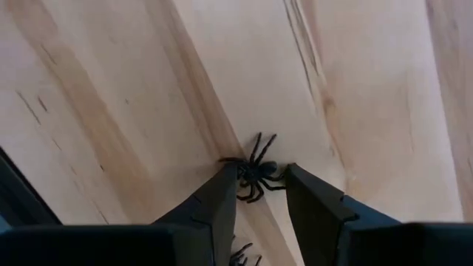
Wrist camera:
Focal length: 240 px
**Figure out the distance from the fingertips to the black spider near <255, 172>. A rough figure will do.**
0.01 m

